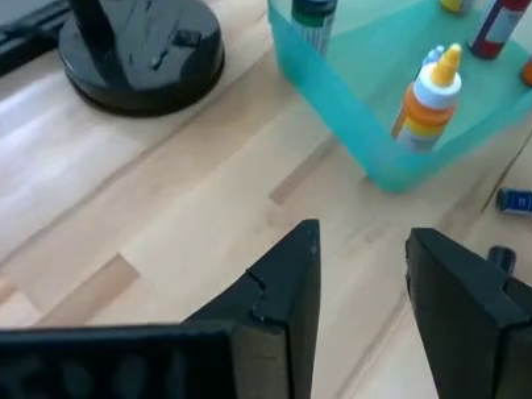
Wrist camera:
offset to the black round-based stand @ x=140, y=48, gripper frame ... left 16.1 cm, up 2.9 cm, forward 24.9 cm
